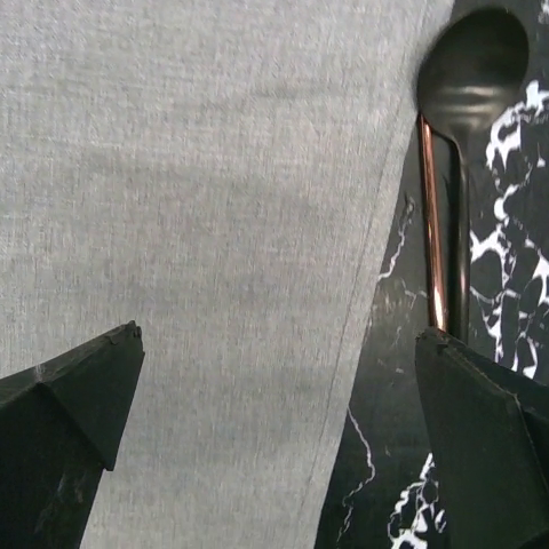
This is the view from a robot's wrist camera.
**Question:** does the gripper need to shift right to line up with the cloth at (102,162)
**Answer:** no

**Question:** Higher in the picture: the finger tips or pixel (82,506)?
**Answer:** the finger tips

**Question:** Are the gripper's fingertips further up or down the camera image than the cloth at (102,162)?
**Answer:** down

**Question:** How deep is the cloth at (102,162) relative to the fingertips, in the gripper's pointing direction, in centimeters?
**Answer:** 9.1

